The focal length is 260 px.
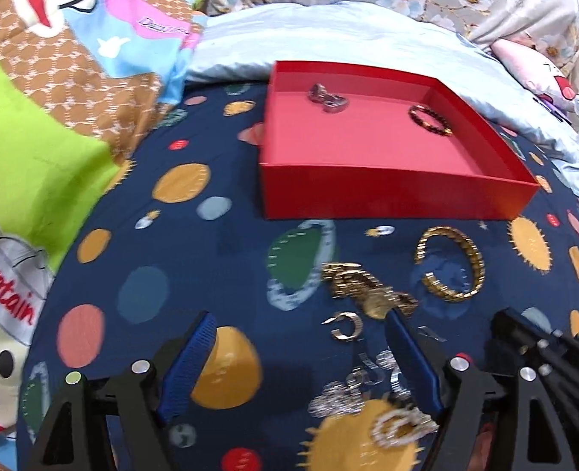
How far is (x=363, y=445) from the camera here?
101mm

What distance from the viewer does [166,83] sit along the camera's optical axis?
11.36 inches

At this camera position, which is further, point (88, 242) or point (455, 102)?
point (455, 102)

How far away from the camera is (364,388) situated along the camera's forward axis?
0.121m

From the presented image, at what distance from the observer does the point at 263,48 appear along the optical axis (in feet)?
1.174

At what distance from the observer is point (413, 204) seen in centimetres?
17.4

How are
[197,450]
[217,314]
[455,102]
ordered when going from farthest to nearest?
[455,102] → [217,314] → [197,450]

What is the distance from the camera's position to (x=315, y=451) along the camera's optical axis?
100 millimetres

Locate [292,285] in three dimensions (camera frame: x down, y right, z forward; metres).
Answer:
(0.030, 0.001, 0.158)

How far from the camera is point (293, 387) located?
122mm

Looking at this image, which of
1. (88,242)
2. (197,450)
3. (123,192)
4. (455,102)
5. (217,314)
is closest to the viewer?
(197,450)

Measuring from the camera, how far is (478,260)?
0.543 feet

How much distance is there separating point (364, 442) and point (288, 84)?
1.240ft

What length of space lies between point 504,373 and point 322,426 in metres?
0.129

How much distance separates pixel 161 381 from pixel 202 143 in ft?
0.787

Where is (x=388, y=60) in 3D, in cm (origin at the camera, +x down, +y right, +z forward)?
(-30.2, 16.6, 35.6)

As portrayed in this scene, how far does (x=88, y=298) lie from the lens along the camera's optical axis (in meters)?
0.147

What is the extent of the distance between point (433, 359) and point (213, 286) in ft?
0.422

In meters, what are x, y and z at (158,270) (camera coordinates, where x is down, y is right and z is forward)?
(0.023, -0.090, 0.163)

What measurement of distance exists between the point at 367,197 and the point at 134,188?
20.4cm

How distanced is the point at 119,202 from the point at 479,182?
0.981ft

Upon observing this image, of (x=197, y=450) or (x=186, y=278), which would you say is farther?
(x=186, y=278)

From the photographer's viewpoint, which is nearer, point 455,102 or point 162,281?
point 162,281
